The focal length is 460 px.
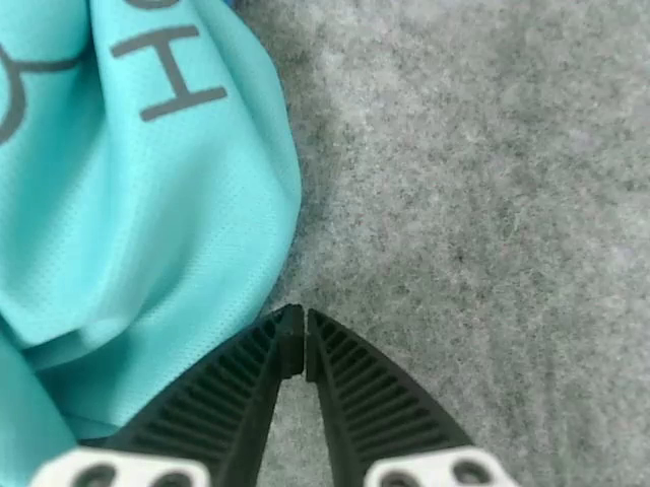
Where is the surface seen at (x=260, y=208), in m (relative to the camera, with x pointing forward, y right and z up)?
(0.116, -0.019, 0.009)

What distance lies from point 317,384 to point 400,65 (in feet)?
0.327

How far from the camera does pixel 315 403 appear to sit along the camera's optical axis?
135 mm

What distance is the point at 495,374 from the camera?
0.135m

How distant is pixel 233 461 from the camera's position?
76 mm

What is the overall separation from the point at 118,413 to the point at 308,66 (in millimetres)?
113

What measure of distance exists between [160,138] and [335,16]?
0.252 ft

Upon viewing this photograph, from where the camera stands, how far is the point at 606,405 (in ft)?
0.436

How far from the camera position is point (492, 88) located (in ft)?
0.472

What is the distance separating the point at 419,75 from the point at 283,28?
0.046 meters

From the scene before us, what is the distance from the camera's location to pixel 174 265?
10.7 centimetres

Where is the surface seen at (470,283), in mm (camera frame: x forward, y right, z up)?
(138, 41, -12)

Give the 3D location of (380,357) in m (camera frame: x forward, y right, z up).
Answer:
(0.105, 0.010, -0.026)

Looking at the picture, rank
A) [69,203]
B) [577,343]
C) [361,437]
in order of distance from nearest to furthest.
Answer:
[361,437]
[69,203]
[577,343]

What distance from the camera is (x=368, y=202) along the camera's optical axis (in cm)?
14.1

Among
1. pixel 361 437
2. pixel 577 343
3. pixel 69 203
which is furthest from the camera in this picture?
pixel 577 343

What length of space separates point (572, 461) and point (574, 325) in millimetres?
39

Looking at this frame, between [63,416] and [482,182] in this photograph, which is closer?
[63,416]

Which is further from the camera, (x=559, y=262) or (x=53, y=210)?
(x=559, y=262)

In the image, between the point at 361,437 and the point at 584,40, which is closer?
the point at 361,437

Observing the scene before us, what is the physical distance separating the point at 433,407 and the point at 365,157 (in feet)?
0.262

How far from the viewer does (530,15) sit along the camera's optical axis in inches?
5.74

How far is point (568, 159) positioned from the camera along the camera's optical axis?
0.141 metres
